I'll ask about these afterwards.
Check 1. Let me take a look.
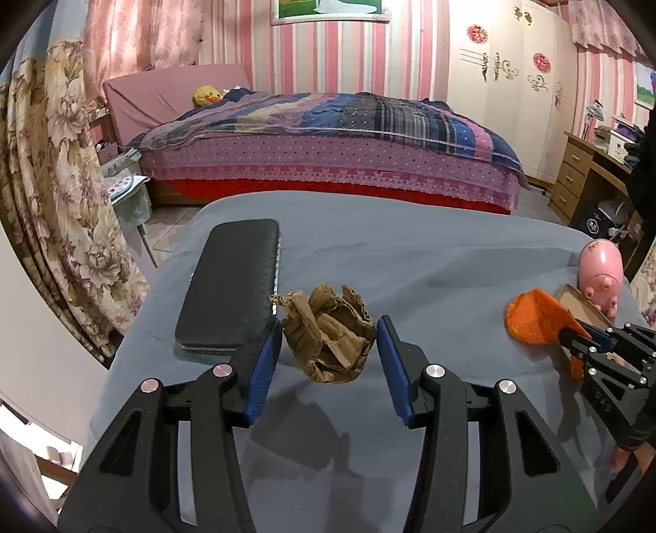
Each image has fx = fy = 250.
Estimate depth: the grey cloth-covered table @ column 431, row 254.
Approx. 0.234 m.
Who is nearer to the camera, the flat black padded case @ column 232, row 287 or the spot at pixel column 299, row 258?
The flat black padded case @ column 232, row 287.
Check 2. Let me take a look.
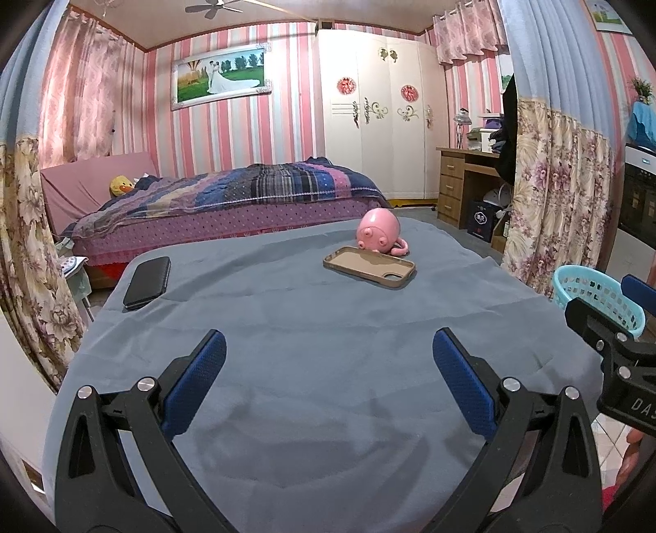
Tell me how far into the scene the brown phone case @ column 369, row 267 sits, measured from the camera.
Approx. 0.419 m.
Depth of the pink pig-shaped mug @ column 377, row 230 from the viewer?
Approx. 0.438 m.
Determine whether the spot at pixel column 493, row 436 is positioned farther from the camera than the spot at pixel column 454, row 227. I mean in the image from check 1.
No.
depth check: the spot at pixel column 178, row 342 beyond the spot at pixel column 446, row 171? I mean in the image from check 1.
No.
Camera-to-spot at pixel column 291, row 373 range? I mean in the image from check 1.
Approx. 0.156 m.
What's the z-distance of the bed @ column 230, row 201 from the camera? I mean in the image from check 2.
Approx. 1.223 m.
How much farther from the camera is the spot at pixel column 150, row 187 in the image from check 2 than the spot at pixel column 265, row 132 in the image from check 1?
1.113 m.
